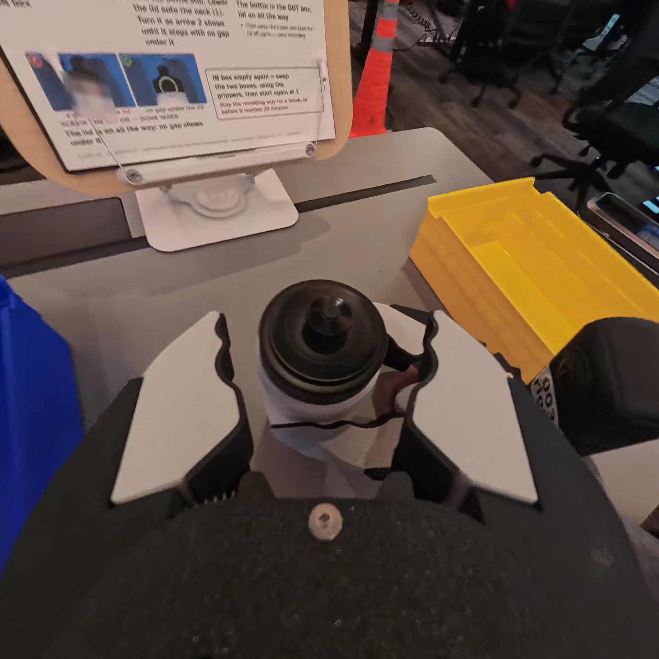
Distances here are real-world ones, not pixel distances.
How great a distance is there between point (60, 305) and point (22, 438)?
8.33 inches

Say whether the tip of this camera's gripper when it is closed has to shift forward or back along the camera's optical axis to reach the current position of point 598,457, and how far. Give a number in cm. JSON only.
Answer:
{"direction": "forward", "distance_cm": 19.8}

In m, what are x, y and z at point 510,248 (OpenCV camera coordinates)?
(0.316, -0.141, 0.483)

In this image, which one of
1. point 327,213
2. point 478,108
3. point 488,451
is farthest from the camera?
point 478,108

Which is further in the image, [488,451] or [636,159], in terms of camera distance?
[636,159]

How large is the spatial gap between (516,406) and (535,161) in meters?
2.590

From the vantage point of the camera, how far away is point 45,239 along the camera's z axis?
37.1 cm

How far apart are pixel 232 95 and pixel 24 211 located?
35.1 centimetres

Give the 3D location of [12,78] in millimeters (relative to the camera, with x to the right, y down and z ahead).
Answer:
(-249, -198, 217)

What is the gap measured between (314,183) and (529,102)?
10.406 ft

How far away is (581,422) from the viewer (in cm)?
11.5

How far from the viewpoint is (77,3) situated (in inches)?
8.52

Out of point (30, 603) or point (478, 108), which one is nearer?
point (30, 603)

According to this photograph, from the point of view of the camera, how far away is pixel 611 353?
10.3 cm

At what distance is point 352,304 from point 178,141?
27.8 cm

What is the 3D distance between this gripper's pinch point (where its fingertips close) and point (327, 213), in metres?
0.382

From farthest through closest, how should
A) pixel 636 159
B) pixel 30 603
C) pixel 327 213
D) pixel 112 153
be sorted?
1. pixel 636 159
2. pixel 327 213
3. pixel 112 153
4. pixel 30 603

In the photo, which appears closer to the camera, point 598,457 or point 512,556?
point 512,556

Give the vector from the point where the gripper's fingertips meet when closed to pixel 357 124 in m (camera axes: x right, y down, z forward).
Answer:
(0.178, -1.268, 1.583)

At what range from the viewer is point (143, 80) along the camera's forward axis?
0.823 feet

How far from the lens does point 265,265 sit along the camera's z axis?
40.5cm

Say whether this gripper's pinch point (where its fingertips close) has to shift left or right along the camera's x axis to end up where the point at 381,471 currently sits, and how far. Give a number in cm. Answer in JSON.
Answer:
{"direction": "right", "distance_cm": 2.9}

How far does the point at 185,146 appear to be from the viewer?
0.283m

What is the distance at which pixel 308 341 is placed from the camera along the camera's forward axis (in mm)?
127

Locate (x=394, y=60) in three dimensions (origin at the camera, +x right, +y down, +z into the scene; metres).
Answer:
(0.588, -2.422, 2.487)

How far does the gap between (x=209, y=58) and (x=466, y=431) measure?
0.377 m

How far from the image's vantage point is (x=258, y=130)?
0.308m
